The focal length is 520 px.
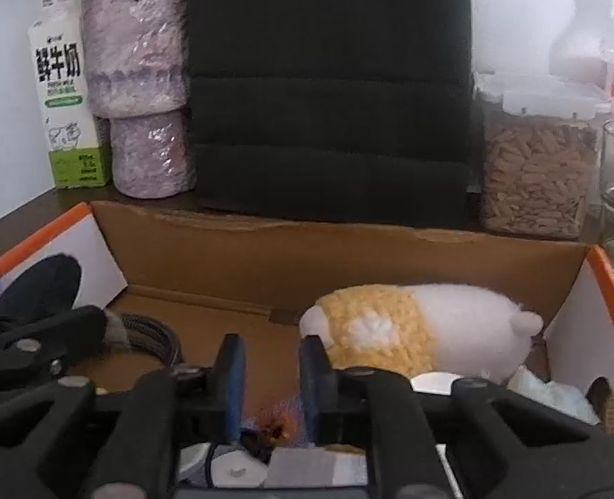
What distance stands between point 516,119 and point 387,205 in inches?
5.31

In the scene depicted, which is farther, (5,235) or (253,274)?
(5,235)

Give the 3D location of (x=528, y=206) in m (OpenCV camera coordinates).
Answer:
(0.191, -0.035, 0.414)

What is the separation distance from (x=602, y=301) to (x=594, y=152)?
0.21 m

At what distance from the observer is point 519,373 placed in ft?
0.62

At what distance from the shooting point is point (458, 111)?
1.272 ft

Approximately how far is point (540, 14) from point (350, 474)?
1.533ft

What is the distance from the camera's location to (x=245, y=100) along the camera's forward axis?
453 millimetres

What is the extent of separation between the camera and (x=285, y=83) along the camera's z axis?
1.424 ft

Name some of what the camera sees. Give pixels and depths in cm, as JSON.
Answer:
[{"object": "black paper bag", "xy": [327, 37], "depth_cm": 40.4}, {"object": "open cardboard box", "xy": [341, 262], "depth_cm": 30.4}, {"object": "purple vase", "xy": [140, 85], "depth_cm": 46.9}, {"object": "yellow-and-white plush toy", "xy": [410, 328], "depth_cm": 22.7}]

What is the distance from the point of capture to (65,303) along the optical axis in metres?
0.23

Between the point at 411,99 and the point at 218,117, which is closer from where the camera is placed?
the point at 411,99

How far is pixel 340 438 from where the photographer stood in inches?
3.80

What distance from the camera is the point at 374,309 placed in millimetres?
231

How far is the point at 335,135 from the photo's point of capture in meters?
0.44

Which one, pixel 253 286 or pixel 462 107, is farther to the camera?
pixel 462 107

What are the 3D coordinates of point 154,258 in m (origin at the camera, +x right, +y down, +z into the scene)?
(-0.105, 0.007, 0.346)

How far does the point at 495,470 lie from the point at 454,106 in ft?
1.19
